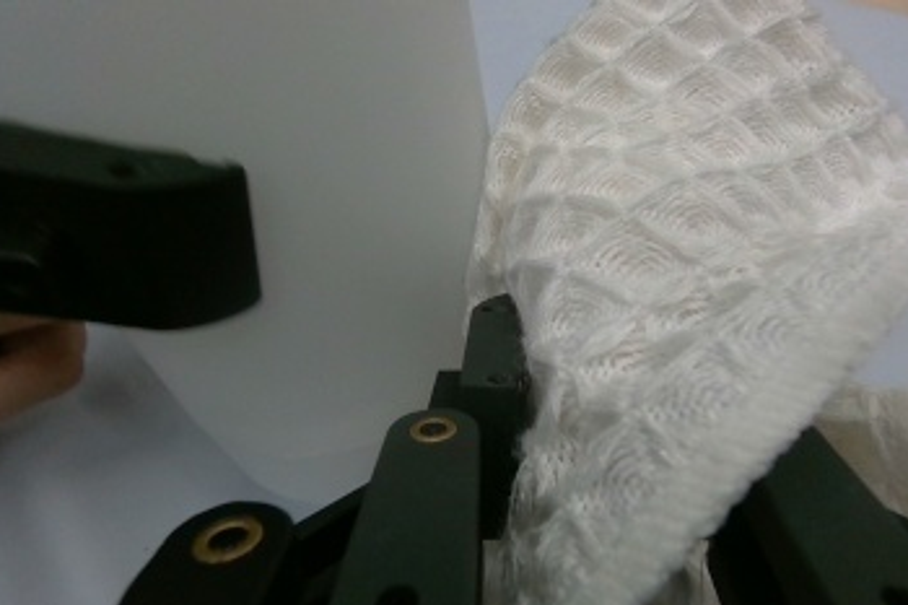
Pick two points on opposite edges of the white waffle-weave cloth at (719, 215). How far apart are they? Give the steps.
True size ≈ 8.4 cm
Edges: (514, 482), (842, 57)
Size in the image = √((842 - 514)² + (482 - 57)²) = 537 px
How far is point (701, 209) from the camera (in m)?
0.083
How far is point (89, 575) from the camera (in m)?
0.155
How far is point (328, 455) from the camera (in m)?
0.161
